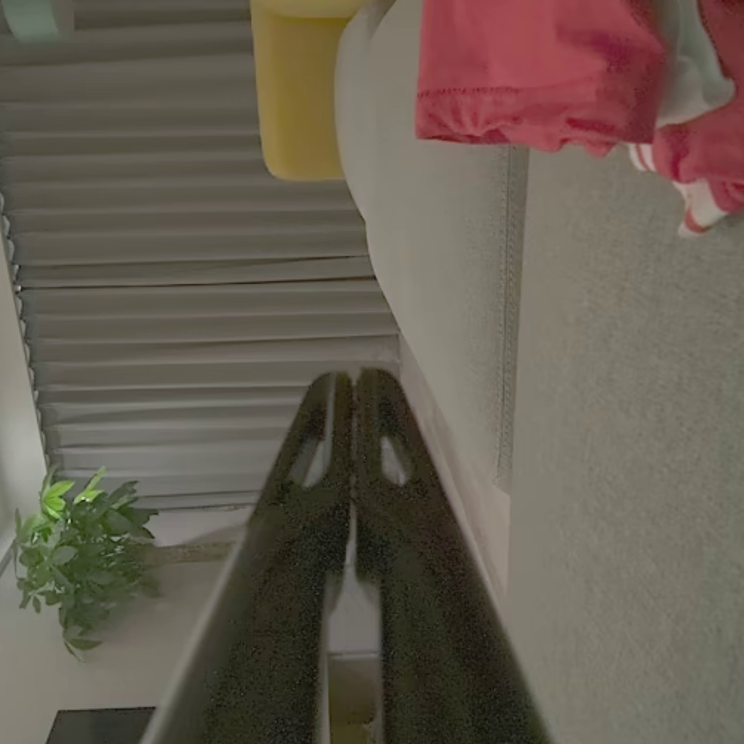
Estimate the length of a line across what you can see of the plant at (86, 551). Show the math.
True size: about 71.4 cm
Opposite edges: (21, 607), (139, 507)
Size in pixels = sqrt((139 - 21)^2 + (607 - 507)^2) = 155 px
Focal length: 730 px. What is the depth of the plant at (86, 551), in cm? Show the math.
Distance from the camera = focal length * true size / size in pixels = 730 * 71.4 / 155 = 336.3 cm
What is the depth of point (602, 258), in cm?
26.5
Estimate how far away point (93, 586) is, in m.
3.371
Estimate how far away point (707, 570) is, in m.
0.202
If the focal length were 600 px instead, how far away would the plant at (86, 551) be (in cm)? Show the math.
Distance from the camera = focal length * true size / size in pixels = 600 * 71.4 / 155 = 276.4 cm
